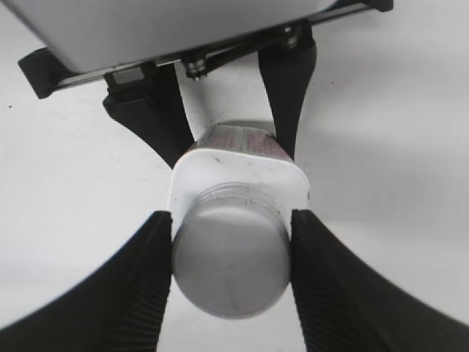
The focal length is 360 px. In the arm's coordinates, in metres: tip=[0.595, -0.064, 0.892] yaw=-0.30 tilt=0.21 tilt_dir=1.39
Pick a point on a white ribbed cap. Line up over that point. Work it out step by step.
White ribbed cap: pixel (229, 251)
Where the gripper would land: (232, 238)
Error right in the image ≈ -0.001 m
Error up in the image ≈ 0.000 m
Image right, in the arm's axes = (cos(yaw), sin(yaw)) = (cos(-0.30), sin(-0.30)) = (0.955, -0.296)
Image up, in the arm's axes = (-sin(yaw), cos(yaw)) = (0.296, 0.955)
Move = error right * image right + error up * image up = -0.001 * (0.955, -0.296) + 0.000 * (0.296, 0.955) = (-0.001, 0.000) m
Goal = tip + move = (0.595, -0.064) + (-0.001, 0.000) = (0.594, -0.064) m
Distance to move = sqrt((-0.001)^2 + 0.000^2) = 0.001 m
Lined up already (within 0.02 m)? 0.001 < 0.02, so yes
